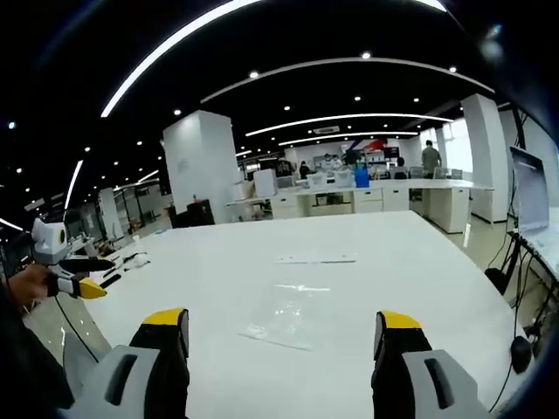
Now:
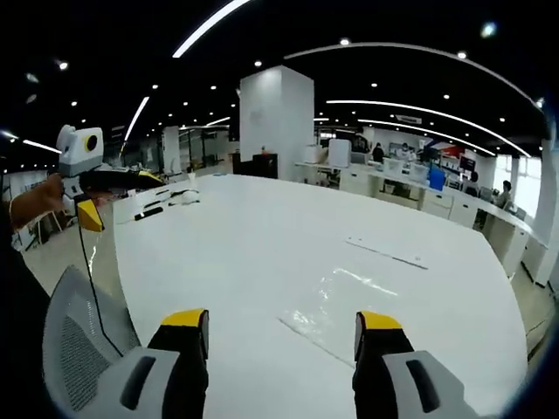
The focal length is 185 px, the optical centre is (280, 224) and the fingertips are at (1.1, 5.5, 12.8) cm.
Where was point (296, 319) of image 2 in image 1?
[252, 330]
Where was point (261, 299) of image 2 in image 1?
[222, 324]
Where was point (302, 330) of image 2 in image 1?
[259, 336]
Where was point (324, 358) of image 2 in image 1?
[285, 352]
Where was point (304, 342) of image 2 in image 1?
[263, 344]
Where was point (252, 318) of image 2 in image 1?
[220, 339]
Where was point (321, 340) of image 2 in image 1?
[276, 339]
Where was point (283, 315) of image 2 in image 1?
[242, 330]
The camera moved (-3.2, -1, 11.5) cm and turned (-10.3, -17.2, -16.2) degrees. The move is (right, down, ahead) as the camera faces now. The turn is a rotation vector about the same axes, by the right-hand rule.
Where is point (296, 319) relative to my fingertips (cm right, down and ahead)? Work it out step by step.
In image 1: (252, 330)
Lens distortion: too large to triangulate
Estimated depth ≈ 29.5 cm
Right of the camera ≈ 2.9 cm
Down from the camera ≈ 16.9 cm
From the fingertips = (right, down, depth) − fingertips = (2.9, 16.9, 29.5) − (1.1, 5.5, 12.8) = (1.8, 11.4, 16.7) cm
Between the fingers? no
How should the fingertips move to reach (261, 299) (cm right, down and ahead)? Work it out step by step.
In image 1: (222, 324)
Lens distortion: too large to triangulate
Estimated depth ≈ 33.9 cm
Right of the camera ≈ -3.7 cm
Down from the camera ≈ 14.9 cm
From the fingertips = (right, down, depth) − fingertips = (-3.7, 14.9, 33.9) − (1.1, 5.5, 12.8) = (-4.8, 9.4, 21.1) cm
Between the fingers? no
